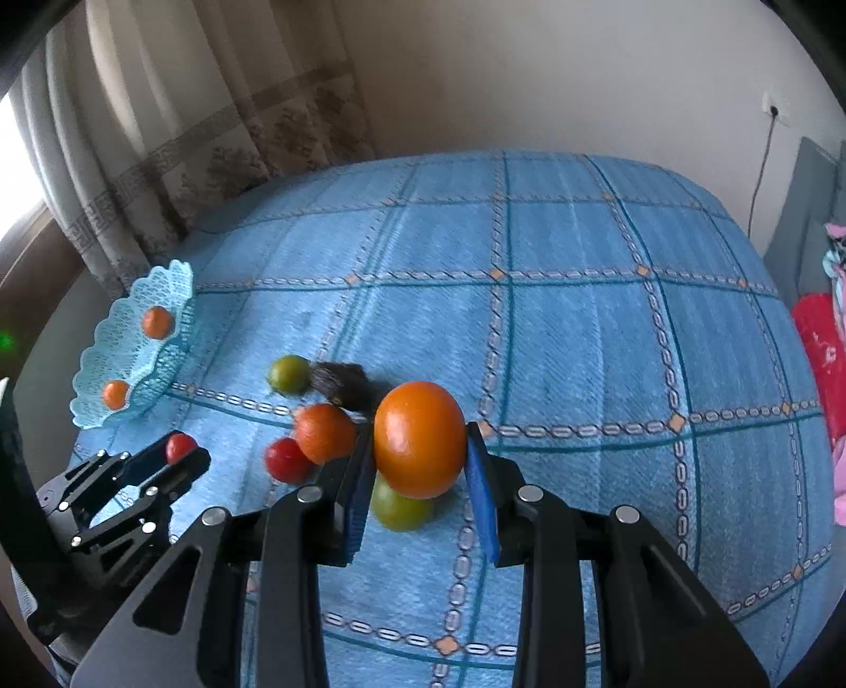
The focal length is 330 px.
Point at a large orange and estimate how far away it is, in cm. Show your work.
Pixel: (420, 440)
Endpoints: (374, 440), (466, 440)
Size in pixels = 466 - 374 = 92 px
Real size ≈ 3.1 cm
Depth = focal length · real size / size in pixels = 330 · 3.1 / 92 = 11.1 cm
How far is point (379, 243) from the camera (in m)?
0.307
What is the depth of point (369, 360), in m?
0.232
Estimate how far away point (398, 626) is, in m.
0.128
